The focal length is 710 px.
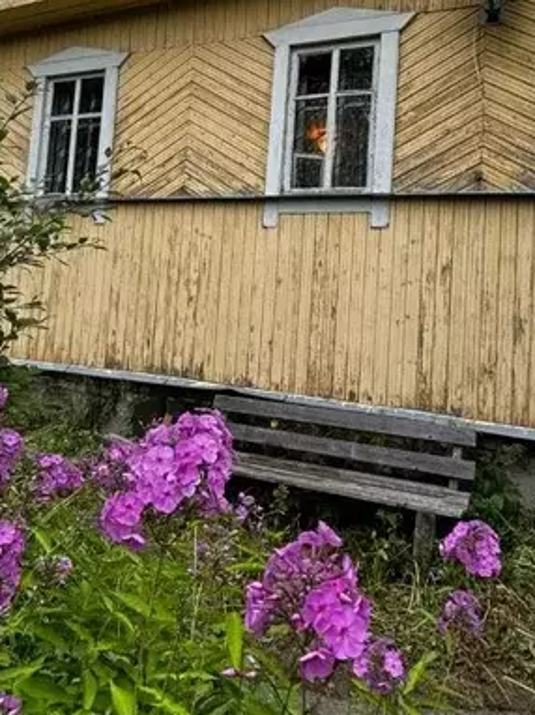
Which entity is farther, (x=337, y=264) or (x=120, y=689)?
(x=337, y=264)

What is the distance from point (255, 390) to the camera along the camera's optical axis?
18.4ft

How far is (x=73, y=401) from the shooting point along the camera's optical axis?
6.55 m

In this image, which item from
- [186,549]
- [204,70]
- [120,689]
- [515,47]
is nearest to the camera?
[120,689]

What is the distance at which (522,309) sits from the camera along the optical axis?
4691 mm

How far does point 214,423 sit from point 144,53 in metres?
5.74

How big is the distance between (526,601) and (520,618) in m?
0.15

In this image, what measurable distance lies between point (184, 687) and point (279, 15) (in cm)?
538

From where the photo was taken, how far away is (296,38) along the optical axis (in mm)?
5502

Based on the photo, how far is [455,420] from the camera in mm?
4853

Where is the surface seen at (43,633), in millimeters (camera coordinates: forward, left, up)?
(1526, 452, -544)

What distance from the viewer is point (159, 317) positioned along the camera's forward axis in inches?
240

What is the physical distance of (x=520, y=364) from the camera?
4.70 meters

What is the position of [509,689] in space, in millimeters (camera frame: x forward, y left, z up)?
(3386, -1056, -1421)

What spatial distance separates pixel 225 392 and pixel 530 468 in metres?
2.30

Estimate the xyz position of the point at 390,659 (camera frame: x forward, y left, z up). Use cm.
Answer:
(138, -22, -53)

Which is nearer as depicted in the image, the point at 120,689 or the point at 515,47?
the point at 120,689

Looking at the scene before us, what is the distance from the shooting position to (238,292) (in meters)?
5.72

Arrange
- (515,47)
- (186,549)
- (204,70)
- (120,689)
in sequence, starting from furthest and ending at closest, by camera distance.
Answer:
(204,70), (515,47), (186,549), (120,689)

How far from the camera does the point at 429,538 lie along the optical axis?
417 cm

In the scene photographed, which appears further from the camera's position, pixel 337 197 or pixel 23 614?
pixel 337 197

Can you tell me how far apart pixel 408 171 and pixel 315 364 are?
5.22 feet

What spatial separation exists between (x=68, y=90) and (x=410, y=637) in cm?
587
